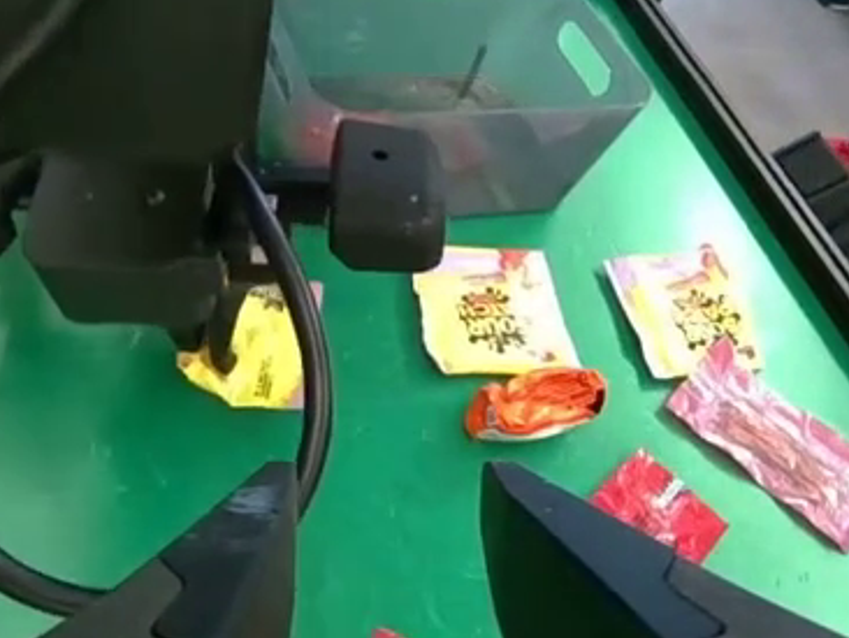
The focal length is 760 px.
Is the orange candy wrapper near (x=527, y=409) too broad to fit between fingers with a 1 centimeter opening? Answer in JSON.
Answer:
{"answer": true}
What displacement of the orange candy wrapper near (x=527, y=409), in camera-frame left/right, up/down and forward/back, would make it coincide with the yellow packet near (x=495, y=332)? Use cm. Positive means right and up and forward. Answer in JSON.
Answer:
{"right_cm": -0.8, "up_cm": 3.7, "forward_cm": 3.3}
